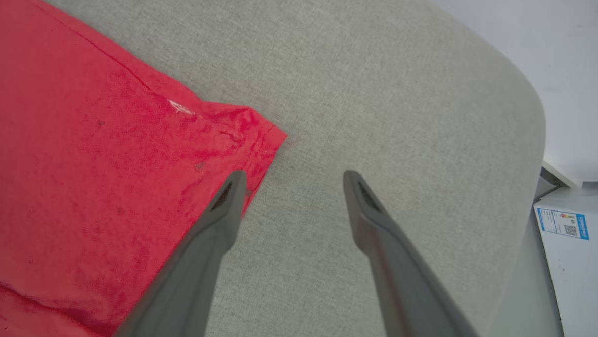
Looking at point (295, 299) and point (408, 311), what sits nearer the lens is point (408, 311).
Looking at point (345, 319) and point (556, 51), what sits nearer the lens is point (345, 319).
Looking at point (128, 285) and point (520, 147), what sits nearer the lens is point (128, 285).
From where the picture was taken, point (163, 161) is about 17.2 cm away.
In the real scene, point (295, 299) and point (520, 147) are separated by 29.1 cm, point to point.
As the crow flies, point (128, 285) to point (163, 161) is 8.7 cm.
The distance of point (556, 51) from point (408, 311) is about 56.8 cm.
